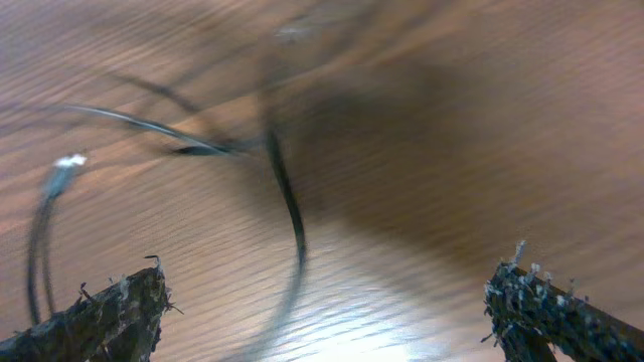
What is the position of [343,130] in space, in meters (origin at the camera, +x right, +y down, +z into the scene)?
(0.014, -0.029, 0.191)

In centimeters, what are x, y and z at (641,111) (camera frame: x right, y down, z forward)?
(16.3, -3.5, 16.4)

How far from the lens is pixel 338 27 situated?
0.202 m

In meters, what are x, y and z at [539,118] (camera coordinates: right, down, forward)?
(0.118, -0.033, 0.173)

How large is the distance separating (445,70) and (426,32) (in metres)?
0.027

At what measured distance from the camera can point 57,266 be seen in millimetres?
214

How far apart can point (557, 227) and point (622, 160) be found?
0.153ft

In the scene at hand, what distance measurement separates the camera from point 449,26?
189mm

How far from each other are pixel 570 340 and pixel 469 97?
14.3cm

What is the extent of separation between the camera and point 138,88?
0.733ft

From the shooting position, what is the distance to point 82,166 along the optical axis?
0.222 m

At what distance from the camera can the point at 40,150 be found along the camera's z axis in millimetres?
231

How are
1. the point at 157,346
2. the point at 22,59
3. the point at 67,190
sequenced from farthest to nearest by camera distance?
the point at 22,59
the point at 67,190
the point at 157,346

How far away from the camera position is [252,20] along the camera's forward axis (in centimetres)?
21.5

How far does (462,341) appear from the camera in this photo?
6.43 inches

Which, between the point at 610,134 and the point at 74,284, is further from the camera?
the point at 74,284

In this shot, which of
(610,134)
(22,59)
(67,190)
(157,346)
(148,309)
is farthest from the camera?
(22,59)

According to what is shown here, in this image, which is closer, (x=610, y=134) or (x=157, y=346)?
(x=610, y=134)

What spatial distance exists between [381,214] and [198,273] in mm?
114

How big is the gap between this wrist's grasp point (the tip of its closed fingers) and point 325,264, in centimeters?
8.8

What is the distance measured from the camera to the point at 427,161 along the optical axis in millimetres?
180

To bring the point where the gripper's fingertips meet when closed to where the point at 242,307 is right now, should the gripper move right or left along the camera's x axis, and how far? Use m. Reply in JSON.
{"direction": "left", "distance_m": 0.044}

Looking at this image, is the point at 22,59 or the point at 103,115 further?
the point at 22,59

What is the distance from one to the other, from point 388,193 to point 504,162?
0.063 metres

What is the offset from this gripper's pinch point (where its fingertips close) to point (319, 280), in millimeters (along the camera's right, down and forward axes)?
(0, 21, 86)

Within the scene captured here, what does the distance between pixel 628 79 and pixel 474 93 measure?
0.075 meters

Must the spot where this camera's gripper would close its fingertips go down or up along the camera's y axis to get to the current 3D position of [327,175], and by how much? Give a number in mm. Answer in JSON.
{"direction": "up", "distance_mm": 37}
